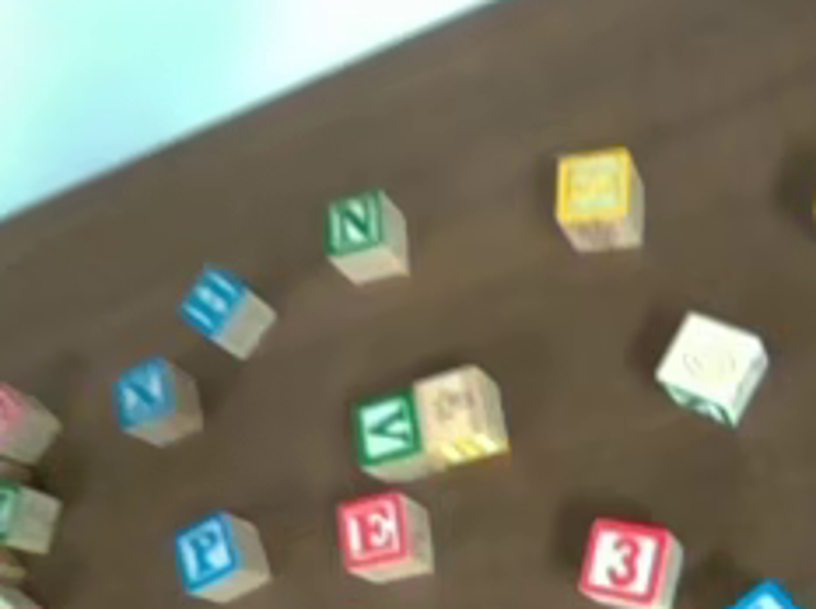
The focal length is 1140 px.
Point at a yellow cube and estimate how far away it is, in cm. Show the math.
Location: (597, 187)
Edges: (600, 152), (600, 250)
Size in the image = 250 - 152 = 98 px
Actual size ≈ 4.2 cm
Depth = focal length * actual size / size in the image = 1140 * 4.2 / 98 = 48.9 cm
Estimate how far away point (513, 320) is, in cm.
52.6
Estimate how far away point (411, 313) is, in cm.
55.1
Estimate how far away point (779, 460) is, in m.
0.457
